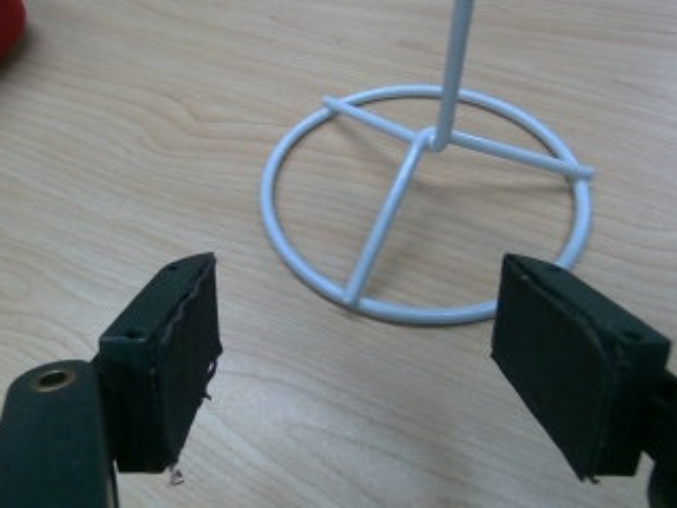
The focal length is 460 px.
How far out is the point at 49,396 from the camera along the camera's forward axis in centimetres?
5.9

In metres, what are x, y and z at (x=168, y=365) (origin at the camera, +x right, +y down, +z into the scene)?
(-0.026, 0.017, 0.070)

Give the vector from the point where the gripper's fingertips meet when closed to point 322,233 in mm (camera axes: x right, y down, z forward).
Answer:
(-10, -15, 76)

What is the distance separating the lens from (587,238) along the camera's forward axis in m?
0.179

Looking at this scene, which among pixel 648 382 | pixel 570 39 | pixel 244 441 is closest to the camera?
pixel 648 382

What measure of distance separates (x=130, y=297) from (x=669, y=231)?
0.209 metres

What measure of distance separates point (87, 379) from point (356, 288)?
108mm

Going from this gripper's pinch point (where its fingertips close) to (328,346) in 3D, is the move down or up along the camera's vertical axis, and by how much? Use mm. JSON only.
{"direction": "down", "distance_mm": 25}

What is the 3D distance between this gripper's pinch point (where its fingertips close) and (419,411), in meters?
0.058

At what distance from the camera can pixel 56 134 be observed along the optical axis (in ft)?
0.779

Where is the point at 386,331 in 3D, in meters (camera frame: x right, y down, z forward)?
(0.016, 0.027, 0.161)

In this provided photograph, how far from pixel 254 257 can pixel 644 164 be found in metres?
0.171

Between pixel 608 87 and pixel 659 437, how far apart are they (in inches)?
8.65

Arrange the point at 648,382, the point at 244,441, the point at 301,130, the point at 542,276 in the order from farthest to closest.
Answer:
the point at 301,130, the point at 244,441, the point at 542,276, the point at 648,382

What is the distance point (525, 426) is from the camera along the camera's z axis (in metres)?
0.141

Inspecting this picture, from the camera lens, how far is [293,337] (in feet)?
0.528

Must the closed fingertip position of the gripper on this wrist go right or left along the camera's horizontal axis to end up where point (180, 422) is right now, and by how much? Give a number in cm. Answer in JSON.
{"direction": "left", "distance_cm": 3.0}

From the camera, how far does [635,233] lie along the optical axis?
0.182 m

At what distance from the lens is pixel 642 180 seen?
19.8 cm

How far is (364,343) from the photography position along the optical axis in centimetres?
15.9

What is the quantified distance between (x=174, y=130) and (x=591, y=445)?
22.4 cm

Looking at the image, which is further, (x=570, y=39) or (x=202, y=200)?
(x=570, y=39)

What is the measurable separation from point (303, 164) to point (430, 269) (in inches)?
3.12

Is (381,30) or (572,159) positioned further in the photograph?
(381,30)

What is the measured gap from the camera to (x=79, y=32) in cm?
30.5

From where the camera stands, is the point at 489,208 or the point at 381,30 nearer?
the point at 489,208

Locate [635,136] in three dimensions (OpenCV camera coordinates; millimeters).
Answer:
(135, -53, 214)
